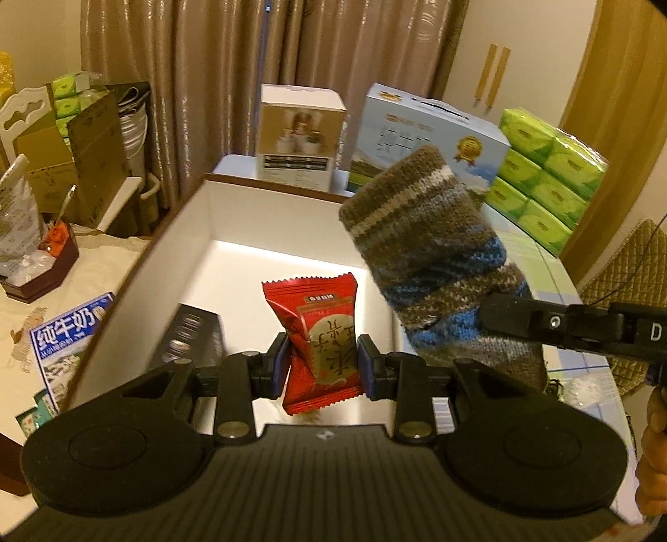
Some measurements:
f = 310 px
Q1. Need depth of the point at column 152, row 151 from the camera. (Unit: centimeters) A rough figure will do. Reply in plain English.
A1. The camera sees the point at column 152, row 151 at a depth of 132 cm.

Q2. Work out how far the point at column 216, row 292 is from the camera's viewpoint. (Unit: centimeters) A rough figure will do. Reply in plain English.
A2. From the viewpoint of this photo, the point at column 216, row 292 is 38 cm away.

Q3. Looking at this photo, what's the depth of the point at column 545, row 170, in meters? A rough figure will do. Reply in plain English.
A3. The point at column 545, row 170 appears at a camera distance of 0.52 m.

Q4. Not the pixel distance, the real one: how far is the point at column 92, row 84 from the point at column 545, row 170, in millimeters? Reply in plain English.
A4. The direct distance between the point at column 92, row 84 and the point at column 545, row 170 works out to 1468 mm.

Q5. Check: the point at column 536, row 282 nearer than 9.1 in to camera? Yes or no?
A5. no

